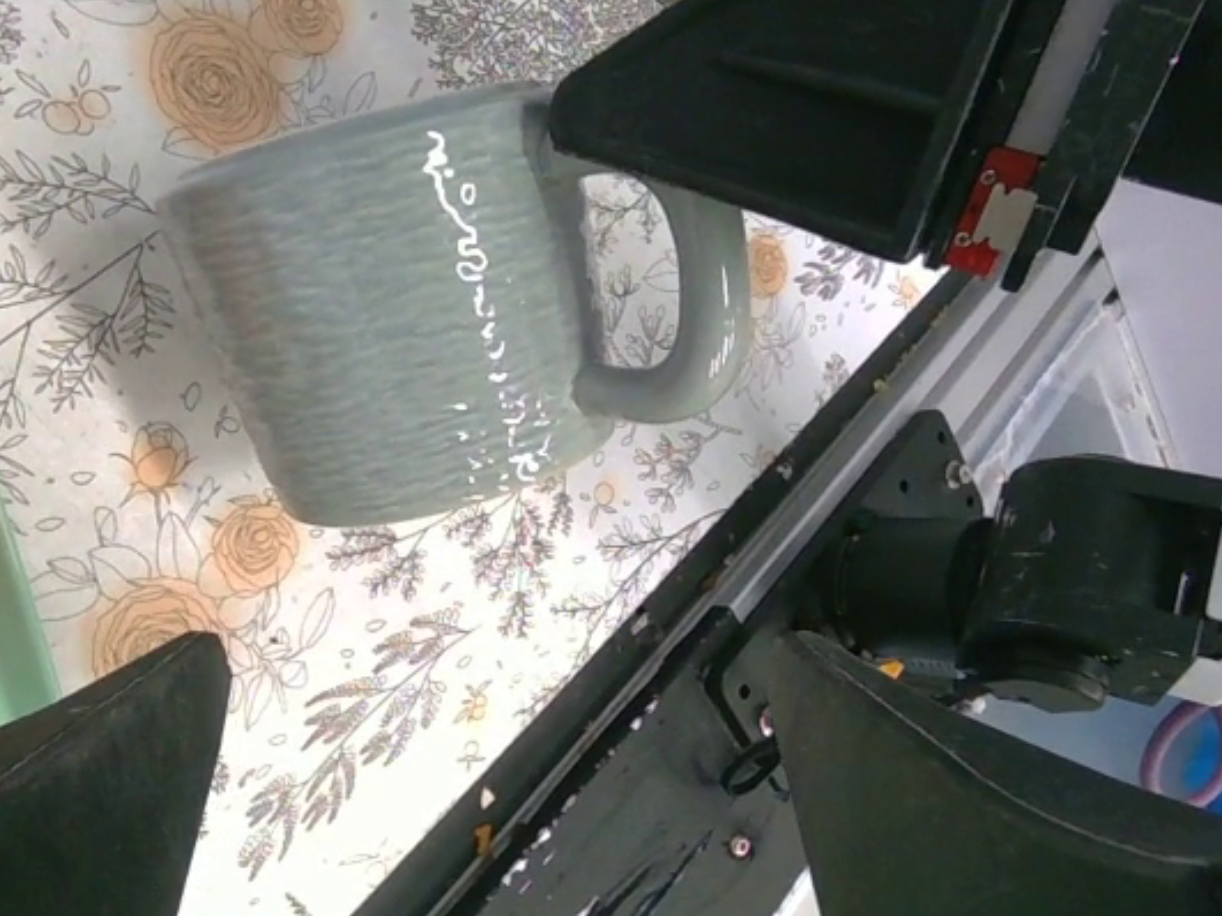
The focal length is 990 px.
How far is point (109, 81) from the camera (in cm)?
28.3
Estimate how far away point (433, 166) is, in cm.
19.7
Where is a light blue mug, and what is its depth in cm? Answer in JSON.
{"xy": [380, 247], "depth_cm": 19.9}
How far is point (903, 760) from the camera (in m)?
0.100
